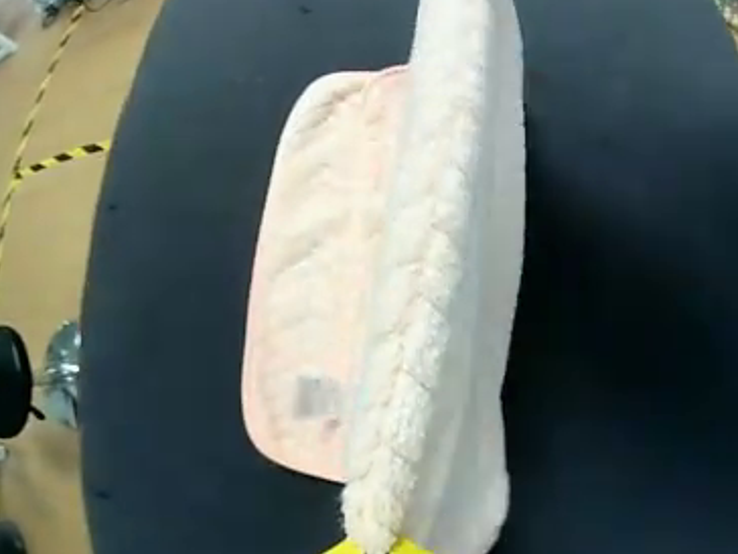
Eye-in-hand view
How far away from the viewer does point (661, 303) sit?
A. 27.6 centimeters
B. 53.1 centimeters
A.
How far is point (78, 189) from me, looking through this camera?
A. 58.8 centimeters
B. 122.1 centimeters
C. 13.6 centimeters
D. 28.3 centimeters
B.
Please report the distance between the lens and point (57, 224).
A. 61.4 centimeters
B. 31.1 centimeters
C. 121.0 centimeters
D. 238.6 centimeters
C.
what is distance of point (140, 124) to the camera
A. 84.7 centimeters
B. 36.8 centimeters
C. 55.8 centimeters
D. 128.7 centimeters
B.
